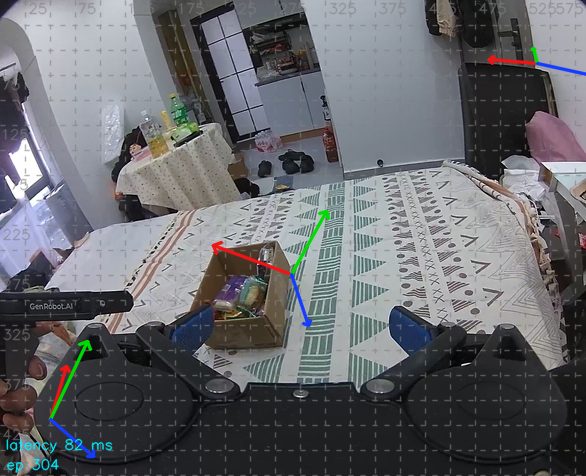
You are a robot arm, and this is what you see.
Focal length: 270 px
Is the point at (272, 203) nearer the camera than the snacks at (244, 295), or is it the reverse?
The snacks at (244, 295)
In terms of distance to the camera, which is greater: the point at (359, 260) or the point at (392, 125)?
The point at (392, 125)
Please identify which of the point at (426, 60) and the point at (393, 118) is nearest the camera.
The point at (426, 60)
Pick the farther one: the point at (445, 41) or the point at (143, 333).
The point at (445, 41)
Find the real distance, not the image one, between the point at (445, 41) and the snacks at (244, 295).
173.7 centimeters
